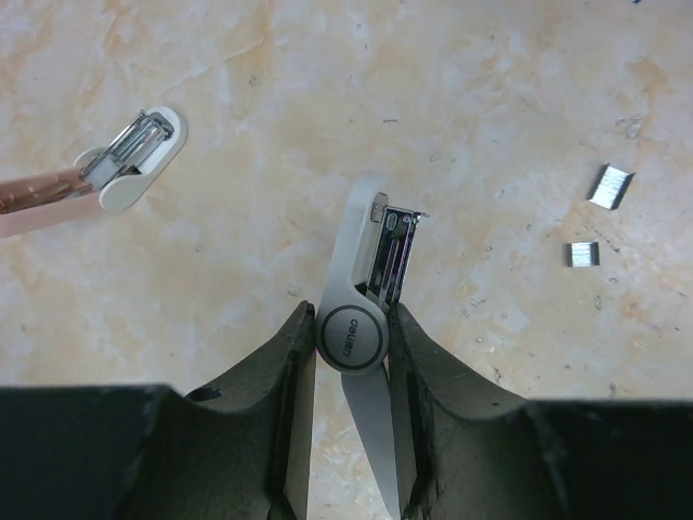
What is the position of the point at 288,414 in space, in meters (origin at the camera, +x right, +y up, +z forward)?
(-0.012, -0.029, 0.081)

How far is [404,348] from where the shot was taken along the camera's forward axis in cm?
10.2

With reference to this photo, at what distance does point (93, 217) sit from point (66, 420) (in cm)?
26.4

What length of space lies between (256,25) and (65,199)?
141mm

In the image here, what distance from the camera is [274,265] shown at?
9.25 inches

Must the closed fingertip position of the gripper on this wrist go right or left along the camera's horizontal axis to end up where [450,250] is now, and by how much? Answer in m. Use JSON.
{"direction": "right", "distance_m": 0.050}

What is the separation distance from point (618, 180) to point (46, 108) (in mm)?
334

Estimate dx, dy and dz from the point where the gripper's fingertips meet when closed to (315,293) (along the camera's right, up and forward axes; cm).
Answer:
(-2.1, 0.2, 8.1)

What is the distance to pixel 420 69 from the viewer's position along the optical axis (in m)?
0.223

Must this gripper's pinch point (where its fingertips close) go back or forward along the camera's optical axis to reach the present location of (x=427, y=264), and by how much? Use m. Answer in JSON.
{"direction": "forward", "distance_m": 0.071}

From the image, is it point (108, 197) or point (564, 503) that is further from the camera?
point (108, 197)

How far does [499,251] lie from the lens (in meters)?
0.214

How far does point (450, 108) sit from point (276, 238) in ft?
0.381

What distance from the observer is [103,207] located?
0.764ft

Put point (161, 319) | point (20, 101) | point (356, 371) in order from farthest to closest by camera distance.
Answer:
point (20, 101) > point (161, 319) > point (356, 371)

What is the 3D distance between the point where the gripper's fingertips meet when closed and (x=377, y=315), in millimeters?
17

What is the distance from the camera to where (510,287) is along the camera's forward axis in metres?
0.213

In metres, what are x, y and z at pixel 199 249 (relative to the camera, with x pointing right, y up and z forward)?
(-0.088, 0.006, 0.243)

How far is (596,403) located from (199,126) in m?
0.254

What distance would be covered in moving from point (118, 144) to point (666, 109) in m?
0.283

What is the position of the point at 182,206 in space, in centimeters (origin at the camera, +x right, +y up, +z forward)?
(-9.9, 3.2, 24.6)

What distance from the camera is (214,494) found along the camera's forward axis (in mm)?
51

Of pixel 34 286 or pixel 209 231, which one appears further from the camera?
pixel 34 286

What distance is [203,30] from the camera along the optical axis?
9.69 inches

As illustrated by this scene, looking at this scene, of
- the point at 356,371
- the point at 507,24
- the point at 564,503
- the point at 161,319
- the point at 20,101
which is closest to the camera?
the point at 564,503

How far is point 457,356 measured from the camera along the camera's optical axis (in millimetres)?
217

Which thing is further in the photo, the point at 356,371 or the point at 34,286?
the point at 34,286
